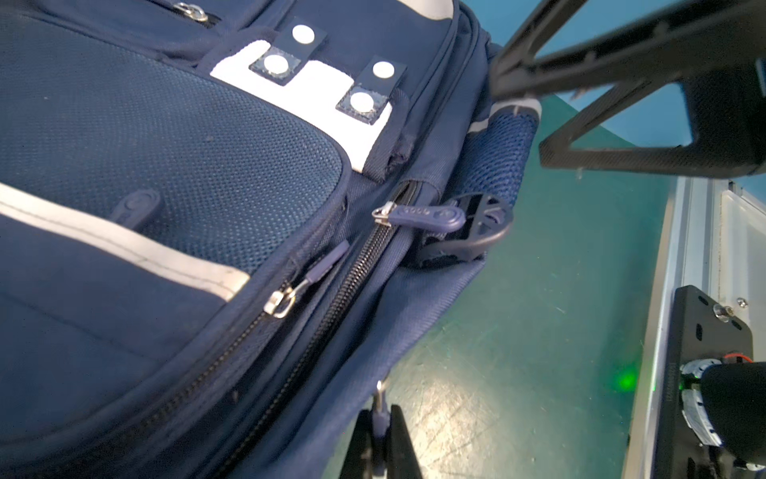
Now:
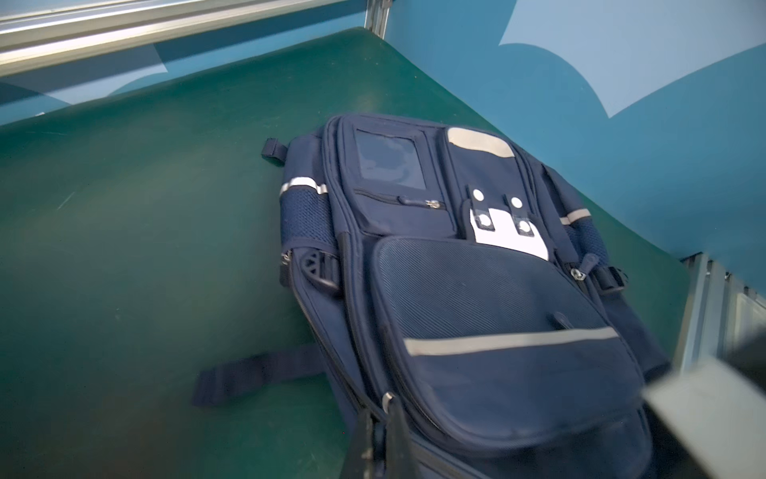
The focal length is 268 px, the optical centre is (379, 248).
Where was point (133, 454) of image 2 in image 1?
out of view
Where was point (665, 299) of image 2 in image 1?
[641, 216]
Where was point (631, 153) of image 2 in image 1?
[599, 17]
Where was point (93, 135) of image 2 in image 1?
out of view
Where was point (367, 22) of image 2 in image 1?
out of view
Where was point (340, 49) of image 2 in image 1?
out of view
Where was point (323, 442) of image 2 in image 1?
out of view
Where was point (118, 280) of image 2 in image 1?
out of view
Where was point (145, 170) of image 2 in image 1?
out of view
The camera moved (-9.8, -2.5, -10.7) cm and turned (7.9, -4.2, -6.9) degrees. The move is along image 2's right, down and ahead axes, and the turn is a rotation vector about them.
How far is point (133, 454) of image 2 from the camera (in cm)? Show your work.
Same point in image 1: out of view, so can't triangulate
Depth by eye ≈ 18.6 cm
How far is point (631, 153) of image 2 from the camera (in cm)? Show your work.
Same point in image 1: (599, 17)
Lens distortion: small, but non-square pixels can throw off triangulation
Depth by eye ≈ 40.0 cm
